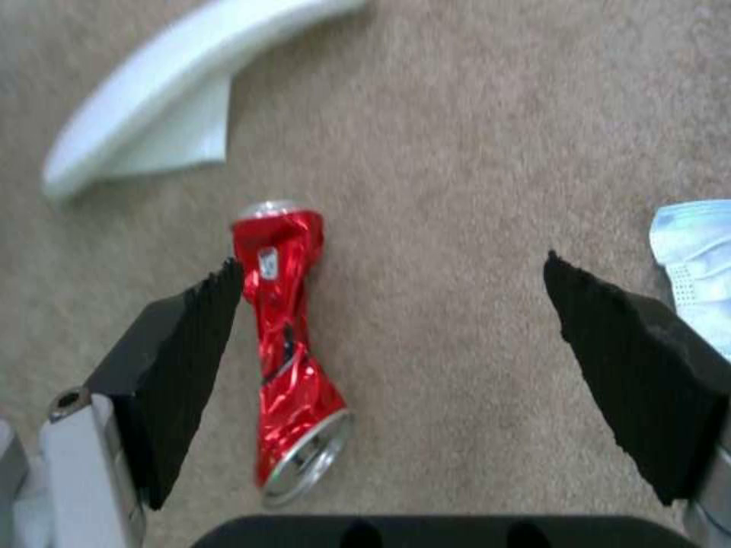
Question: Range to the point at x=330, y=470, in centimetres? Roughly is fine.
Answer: About 21 cm from the camera.

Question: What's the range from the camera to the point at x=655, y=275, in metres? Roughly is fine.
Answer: Looks like 0.22 m.

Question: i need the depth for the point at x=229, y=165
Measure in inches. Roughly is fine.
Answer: About 11 in.

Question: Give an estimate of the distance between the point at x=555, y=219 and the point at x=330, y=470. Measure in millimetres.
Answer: It comes to 180 mm.

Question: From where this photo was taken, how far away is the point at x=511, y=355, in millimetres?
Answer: The camera is 215 mm from the point at x=511, y=355.

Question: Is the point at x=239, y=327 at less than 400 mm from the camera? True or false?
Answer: true

